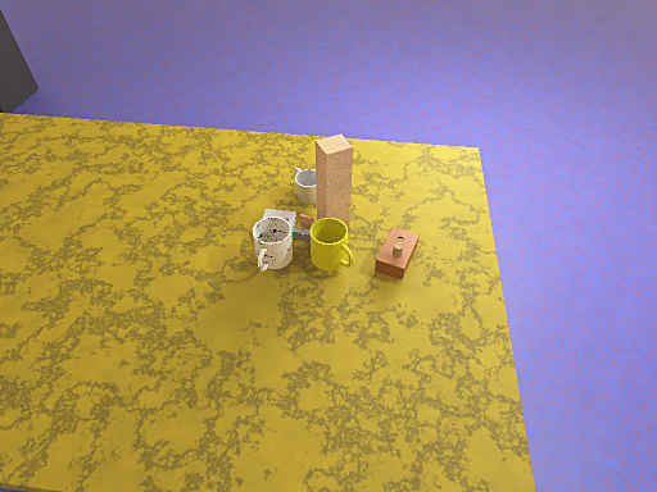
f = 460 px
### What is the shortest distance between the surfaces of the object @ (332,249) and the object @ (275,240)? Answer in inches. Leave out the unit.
1.6

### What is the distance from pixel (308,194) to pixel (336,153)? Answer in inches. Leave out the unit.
9.0

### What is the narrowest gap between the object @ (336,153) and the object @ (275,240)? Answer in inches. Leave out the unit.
3.7

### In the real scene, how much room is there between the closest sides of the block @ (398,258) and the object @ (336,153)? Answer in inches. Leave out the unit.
4.2

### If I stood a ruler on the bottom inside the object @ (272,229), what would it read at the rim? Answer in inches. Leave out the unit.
3.3

